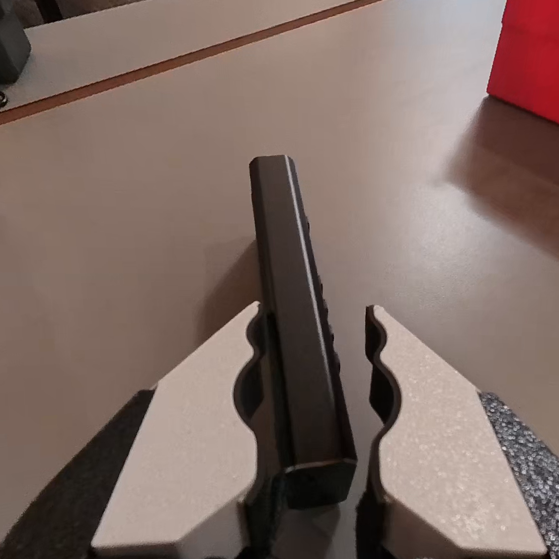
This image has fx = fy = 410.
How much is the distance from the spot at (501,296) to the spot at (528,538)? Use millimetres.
roughly 187 millimetres

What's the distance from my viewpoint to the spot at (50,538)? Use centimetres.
roughly 6.1 centimetres

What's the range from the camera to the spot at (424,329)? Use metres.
roughly 0.205 metres

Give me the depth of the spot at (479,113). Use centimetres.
roughly 35.8 centimetres

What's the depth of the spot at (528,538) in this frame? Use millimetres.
roughly 54 millimetres

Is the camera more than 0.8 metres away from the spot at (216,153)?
no

